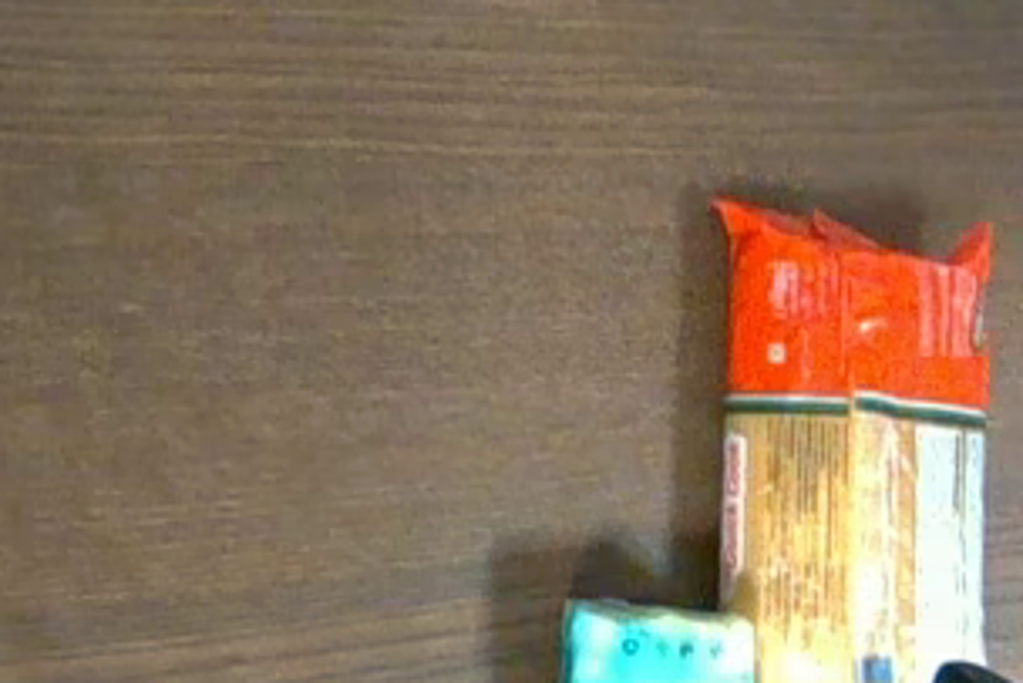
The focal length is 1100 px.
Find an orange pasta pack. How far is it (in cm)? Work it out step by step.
Location: (859, 358)
Edge pixels: (721, 575), (980, 577)
Size in pixels = sqrt((980 - 721)^2 + (577 - 575)^2) = 259 px
Real size ≈ 7.7 cm
Depth = focal length * real size / size in pixels = 1100 * 7.7 / 259 = 32.7 cm
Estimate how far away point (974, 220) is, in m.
0.385
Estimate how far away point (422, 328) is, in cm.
34.4
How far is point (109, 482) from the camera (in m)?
0.322
